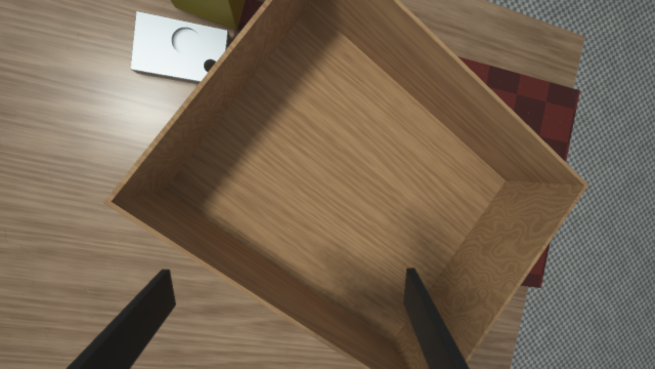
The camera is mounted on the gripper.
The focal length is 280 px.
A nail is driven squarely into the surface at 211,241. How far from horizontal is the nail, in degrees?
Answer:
0°
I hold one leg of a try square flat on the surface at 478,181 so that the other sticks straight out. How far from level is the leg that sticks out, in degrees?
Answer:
90°
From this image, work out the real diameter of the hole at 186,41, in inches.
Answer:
1.2 inches
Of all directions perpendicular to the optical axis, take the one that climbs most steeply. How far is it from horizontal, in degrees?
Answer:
11°
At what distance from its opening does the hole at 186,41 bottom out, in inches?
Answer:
0.2 inches
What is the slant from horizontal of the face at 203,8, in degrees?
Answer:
90°
